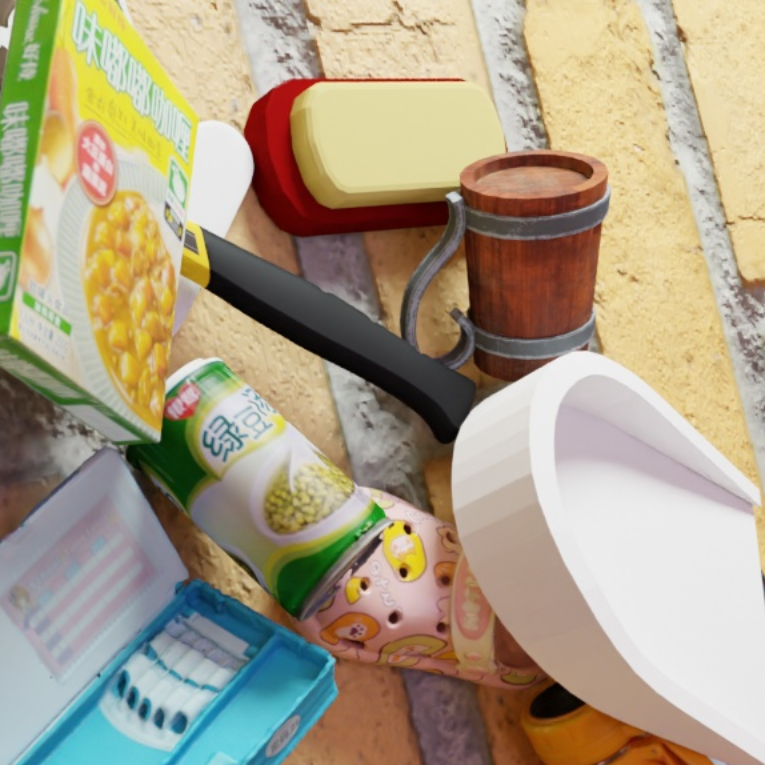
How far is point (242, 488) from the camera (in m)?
0.55
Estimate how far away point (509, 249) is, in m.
0.65
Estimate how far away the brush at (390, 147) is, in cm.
69.7
